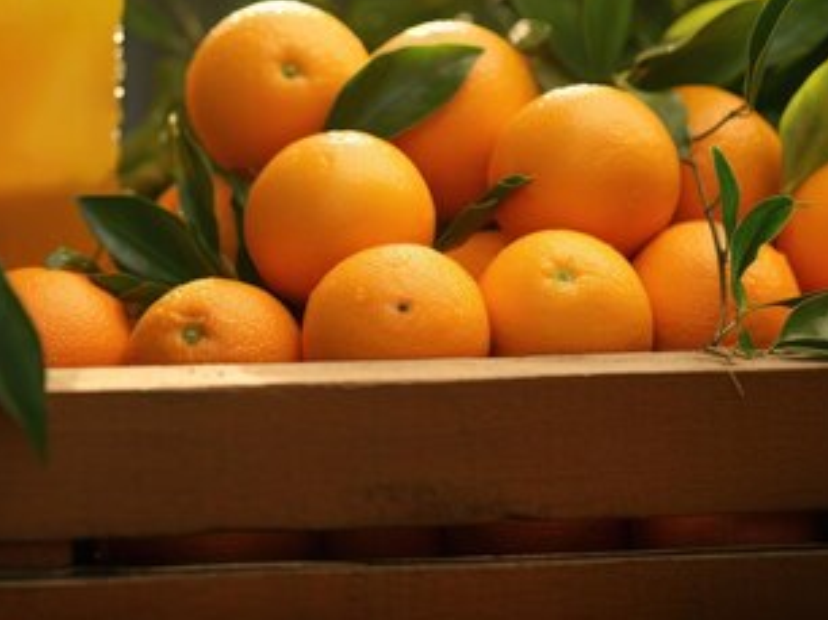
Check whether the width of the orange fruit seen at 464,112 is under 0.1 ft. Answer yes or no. no
